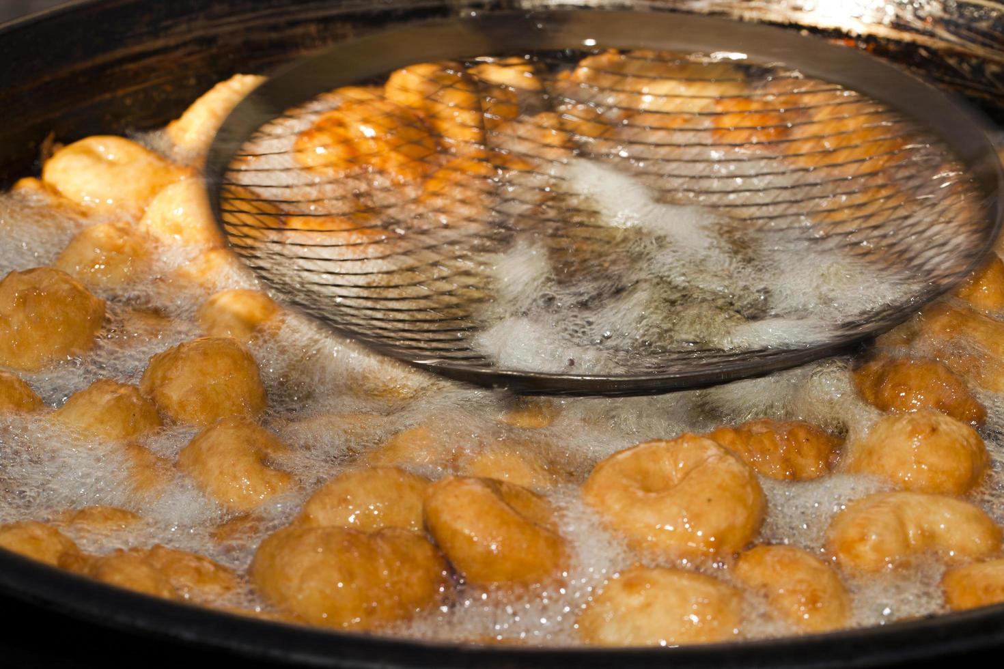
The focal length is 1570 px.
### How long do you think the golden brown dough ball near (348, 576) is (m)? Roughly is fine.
0.06 m.

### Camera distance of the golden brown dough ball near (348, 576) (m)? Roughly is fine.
That's 0.50 m.

